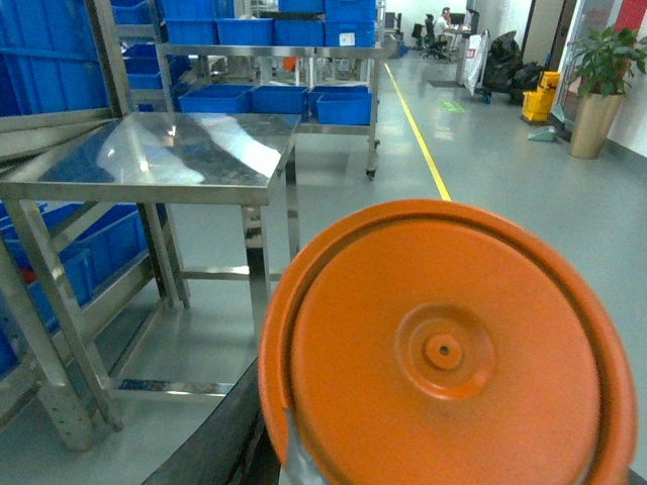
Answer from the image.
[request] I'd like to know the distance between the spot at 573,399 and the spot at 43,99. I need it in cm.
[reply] 130.3 centimeters
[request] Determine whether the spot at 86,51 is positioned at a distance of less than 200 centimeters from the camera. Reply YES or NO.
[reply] YES
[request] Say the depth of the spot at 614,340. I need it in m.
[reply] 0.066 meters
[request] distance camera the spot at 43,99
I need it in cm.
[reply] 103.1 centimeters
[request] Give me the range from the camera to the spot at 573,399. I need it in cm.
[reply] 6.6 centimeters
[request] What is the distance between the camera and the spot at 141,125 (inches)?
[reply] 45.3 inches
